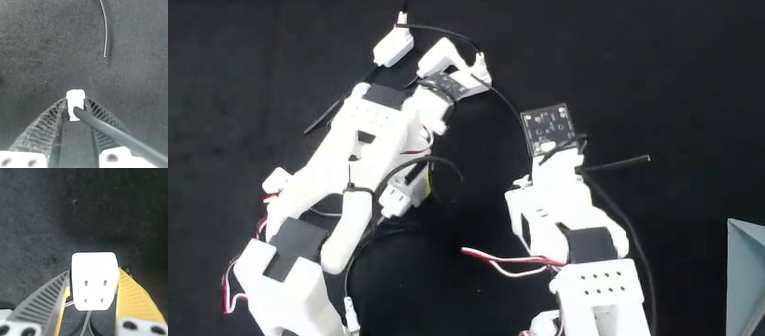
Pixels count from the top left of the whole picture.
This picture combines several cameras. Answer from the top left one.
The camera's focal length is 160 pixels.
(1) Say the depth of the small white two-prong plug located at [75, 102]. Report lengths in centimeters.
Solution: 12.7 cm
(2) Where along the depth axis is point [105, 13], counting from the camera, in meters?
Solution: 0.194 m
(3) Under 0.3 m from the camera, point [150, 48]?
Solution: yes
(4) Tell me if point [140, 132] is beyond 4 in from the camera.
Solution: yes
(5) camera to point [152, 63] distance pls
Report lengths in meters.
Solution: 0.189 m
